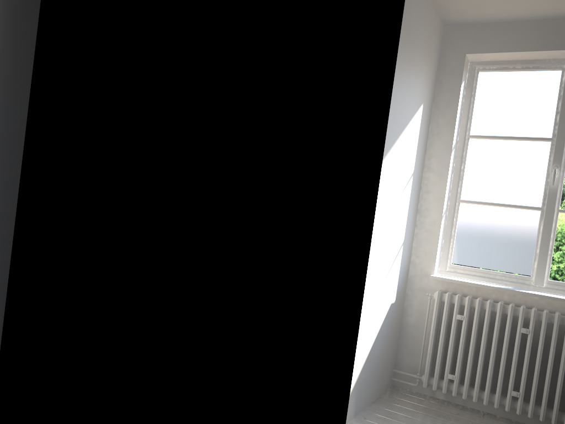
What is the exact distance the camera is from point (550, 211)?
322cm

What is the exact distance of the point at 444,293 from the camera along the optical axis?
337 centimetres

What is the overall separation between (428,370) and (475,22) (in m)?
2.37

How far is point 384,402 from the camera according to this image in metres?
3.15

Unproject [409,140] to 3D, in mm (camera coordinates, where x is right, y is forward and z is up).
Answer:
(798, 3068, 568)

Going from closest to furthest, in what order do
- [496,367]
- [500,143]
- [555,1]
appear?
[555,1] → [496,367] → [500,143]

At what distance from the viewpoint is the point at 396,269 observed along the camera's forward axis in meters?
3.20

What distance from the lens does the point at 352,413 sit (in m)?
2.80

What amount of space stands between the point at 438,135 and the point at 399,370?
1690 mm

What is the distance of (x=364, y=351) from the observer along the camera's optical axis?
2843 millimetres

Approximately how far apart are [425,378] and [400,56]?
6.72ft

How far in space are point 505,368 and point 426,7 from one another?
2309 millimetres

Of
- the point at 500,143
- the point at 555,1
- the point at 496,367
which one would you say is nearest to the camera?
the point at 555,1

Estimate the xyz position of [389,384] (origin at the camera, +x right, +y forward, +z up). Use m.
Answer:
(0.76, 3.45, -1.08)

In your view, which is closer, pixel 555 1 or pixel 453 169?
pixel 555 1

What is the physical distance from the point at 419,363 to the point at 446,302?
0.52 metres

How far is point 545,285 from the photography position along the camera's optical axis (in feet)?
10.6

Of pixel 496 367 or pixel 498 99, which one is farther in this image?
pixel 498 99

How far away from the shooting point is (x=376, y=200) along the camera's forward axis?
204cm

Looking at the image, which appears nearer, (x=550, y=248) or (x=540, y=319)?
(x=540, y=319)

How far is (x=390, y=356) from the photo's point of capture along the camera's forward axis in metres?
3.36

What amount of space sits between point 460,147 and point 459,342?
4.49 ft

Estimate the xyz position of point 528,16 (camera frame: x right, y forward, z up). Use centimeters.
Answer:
(158, 313, 137)
